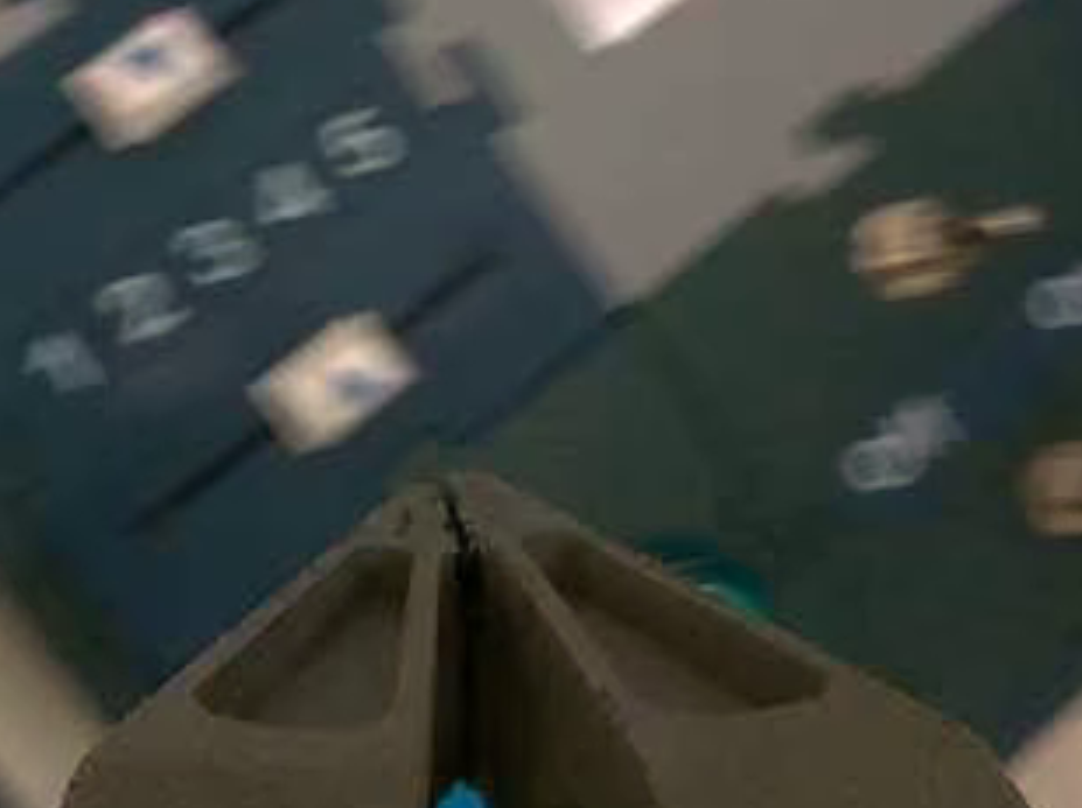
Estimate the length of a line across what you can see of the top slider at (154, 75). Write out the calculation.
Real size ≈ 2.5 cm
Opposite edges: (88, 123), (216, 32)
Apparent size = √((216 − 88)² + (123 − 32)²) = 157 px
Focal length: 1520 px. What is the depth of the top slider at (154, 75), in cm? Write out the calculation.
Depth = focal length × real size ÷ apparent size = 1520 × 2.5 ÷ 157 = 24.2 cm
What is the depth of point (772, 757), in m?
0.081
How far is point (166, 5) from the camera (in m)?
0.243
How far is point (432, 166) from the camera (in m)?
0.250
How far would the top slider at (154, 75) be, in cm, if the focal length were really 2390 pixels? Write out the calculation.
Depth = focal length × real size ÷ apparent size = 2390 × 2.5 ÷ 157 = 38.1 cm
